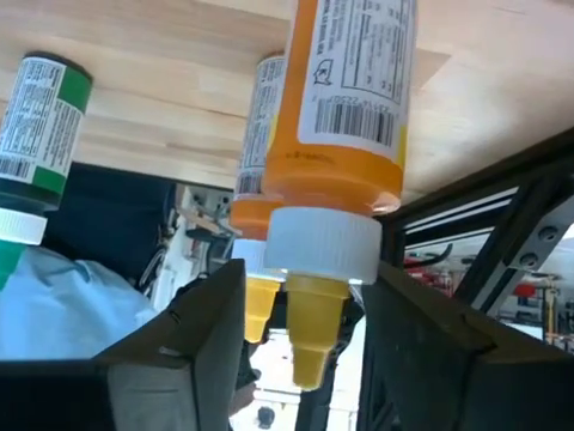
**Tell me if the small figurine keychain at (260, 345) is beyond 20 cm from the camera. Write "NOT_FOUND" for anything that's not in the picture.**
NOT_FOUND

**What's the camera's distance to the white cap at (321, 244)? Write "NOT_FOUND" for anything that's not in the picture.**
Around 8.7 cm

**Check: point (91, 328) nearer than 40 cm to camera?**
No

**Where in the image do you see an orange bottle, and how far from the camera (in centimetres)? Write "NOT_FOUND" for anything that's not in the picture.**
(339, 132), 9.0 cm

